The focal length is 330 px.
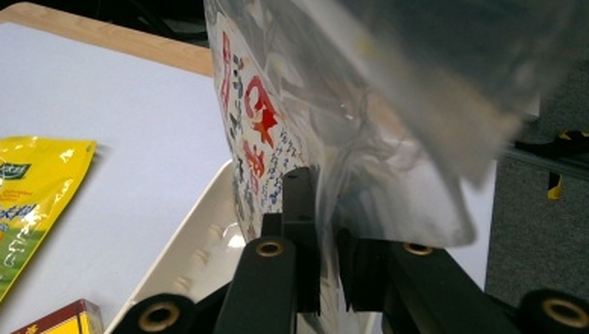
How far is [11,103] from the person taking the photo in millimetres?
403

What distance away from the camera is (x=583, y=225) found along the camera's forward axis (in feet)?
3.281

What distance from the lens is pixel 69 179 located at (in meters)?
0.323

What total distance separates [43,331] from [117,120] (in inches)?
9.12

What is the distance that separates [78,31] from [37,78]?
12.8cm

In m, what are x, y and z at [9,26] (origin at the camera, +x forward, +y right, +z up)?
(0.506, -0.437, 0.216)

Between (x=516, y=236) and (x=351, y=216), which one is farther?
(x=516, y=236)

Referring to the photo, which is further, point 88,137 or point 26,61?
point 26,61

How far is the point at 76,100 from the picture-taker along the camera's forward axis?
15.90 inches

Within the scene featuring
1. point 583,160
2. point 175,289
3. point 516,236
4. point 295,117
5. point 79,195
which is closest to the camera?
point 295,117

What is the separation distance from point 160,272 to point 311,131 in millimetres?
190

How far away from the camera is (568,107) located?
1.308m

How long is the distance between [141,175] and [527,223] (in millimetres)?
1114

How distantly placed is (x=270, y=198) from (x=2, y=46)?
1.826 feet

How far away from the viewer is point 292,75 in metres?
0.095

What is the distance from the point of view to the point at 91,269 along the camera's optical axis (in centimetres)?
27.9

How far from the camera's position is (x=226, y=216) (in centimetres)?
29.1

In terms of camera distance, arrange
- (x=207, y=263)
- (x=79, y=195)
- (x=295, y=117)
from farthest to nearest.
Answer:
1. (x=79, y=195)
2. (x=207, y=263)
3. (x=295, y=117)

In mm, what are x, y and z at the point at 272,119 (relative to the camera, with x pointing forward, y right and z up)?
(119, -8, 17)

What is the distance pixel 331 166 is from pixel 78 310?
249 millimetres

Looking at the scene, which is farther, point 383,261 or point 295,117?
point 295,117

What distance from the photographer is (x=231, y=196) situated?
0.953 feet

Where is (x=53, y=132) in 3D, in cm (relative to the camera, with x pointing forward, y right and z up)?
(37.3, -27.3, 3.9)
